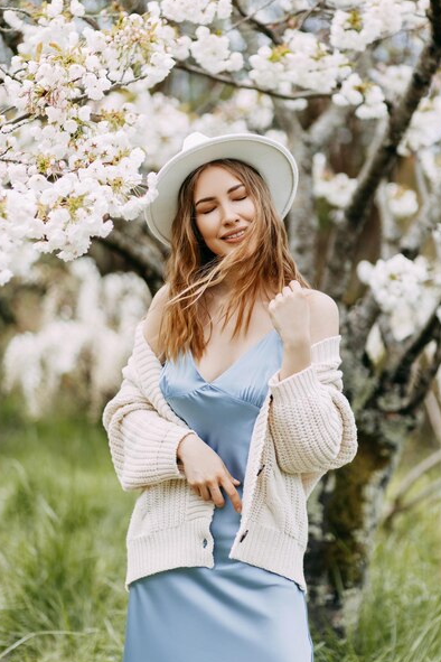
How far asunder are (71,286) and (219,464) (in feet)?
22.1

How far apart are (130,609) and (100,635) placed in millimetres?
1242

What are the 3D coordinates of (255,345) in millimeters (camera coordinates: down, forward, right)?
(35, 2232, 84)

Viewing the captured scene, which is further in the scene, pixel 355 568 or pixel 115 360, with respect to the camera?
pixel 115 360

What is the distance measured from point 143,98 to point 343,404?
286 centimetres

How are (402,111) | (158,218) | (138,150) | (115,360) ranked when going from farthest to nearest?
1. (115,360)
2. (402,111)
3. (158,218)
4. (138,150)

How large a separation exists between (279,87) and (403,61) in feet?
4.99

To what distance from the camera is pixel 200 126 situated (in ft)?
16.3

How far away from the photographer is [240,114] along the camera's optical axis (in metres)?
4.89

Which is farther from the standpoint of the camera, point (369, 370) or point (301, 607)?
point (369, 370)

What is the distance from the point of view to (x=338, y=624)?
11.0 ft

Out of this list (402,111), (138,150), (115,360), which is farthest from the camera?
(115,360)

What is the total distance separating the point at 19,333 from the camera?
8.84 m

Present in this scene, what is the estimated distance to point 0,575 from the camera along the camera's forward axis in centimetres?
402

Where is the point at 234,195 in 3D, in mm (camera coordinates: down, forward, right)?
(-340, 2342, 35)

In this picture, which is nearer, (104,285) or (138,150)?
(138,150)

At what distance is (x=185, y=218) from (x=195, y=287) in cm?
18

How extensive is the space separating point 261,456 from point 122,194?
66 cm

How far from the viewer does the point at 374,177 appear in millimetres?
3272

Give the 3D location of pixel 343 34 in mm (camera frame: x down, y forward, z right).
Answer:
(-968, 3037, 400)

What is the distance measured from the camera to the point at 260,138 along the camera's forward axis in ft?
7.76

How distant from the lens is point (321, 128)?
4.16 meters

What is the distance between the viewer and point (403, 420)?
354 cm
